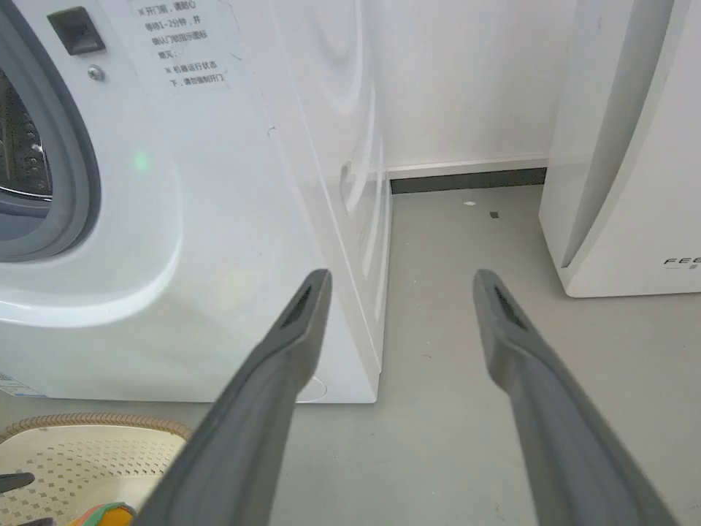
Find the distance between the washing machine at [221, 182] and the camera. Roughly 24.3 centimeters
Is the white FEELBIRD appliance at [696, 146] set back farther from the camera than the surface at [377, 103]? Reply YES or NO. NO
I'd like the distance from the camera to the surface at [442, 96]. Roughly 67.8 centimeters
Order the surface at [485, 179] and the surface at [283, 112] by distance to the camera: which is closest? The surface at [283, 112]
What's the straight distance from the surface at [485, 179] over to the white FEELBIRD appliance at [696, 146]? Roughly 47.4 centimeters
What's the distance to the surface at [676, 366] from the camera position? Roughly 43.8 centimeters
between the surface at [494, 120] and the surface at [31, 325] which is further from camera The surface at [494, 120]
